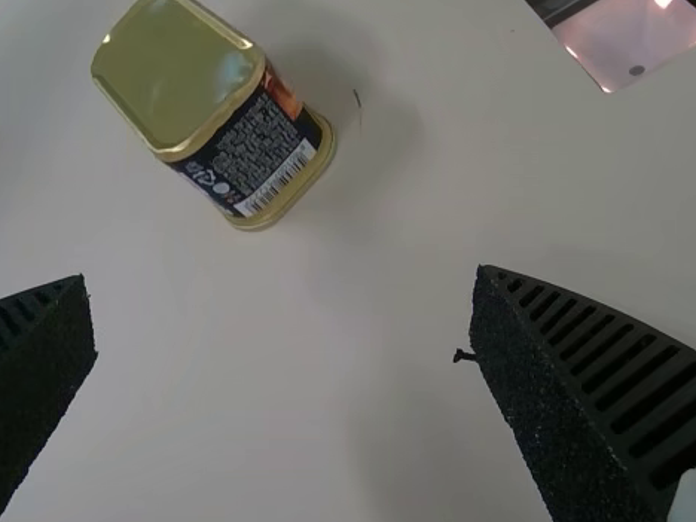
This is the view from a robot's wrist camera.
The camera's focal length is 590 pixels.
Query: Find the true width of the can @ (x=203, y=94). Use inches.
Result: About 1.9 inches.
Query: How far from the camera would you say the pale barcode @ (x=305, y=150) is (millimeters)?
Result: Depth: 216 millimeters.
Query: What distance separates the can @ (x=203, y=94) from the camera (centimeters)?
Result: Estimated at 19.4 centimeters.
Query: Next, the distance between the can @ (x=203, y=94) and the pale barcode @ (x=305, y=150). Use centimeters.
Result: Around 4.2 centimeters.
